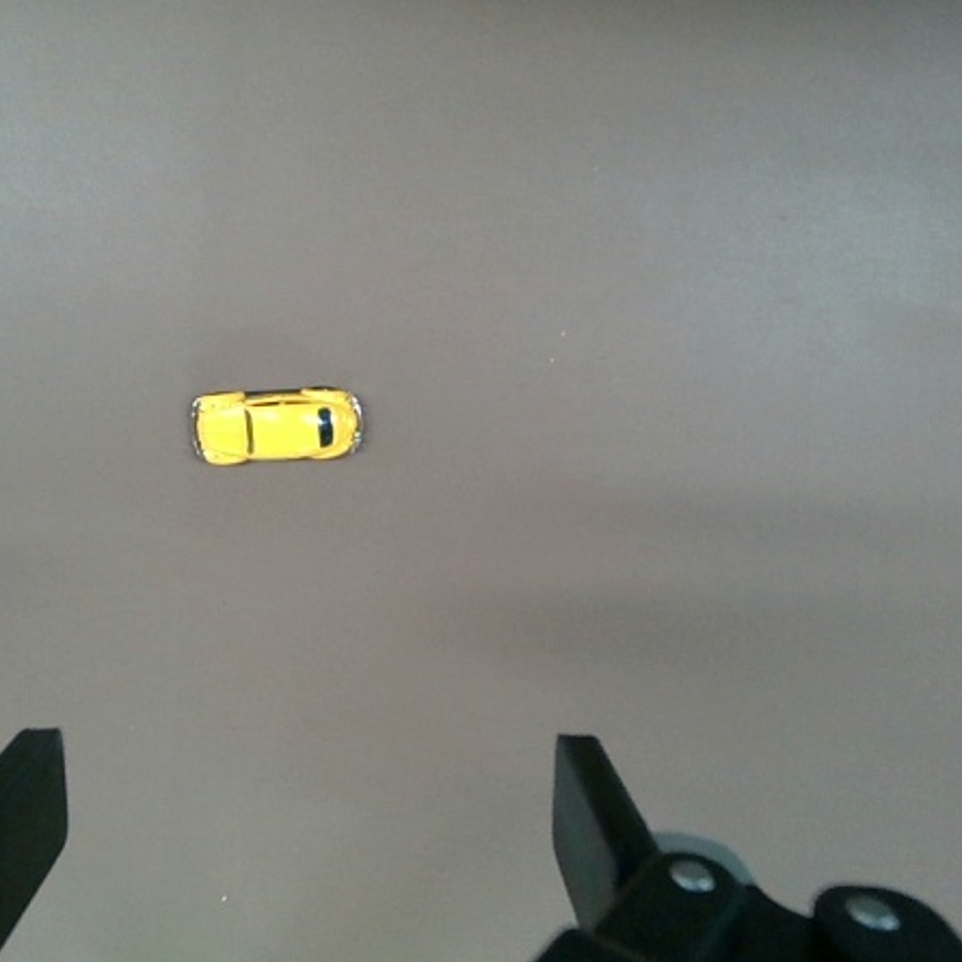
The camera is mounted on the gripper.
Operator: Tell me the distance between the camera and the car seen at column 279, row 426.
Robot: approximately 53.6 centimetres
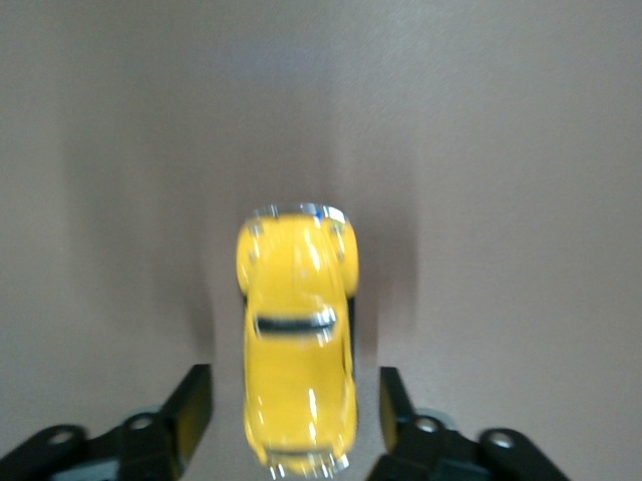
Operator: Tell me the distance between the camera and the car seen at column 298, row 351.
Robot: approximately 12.7 centimetres
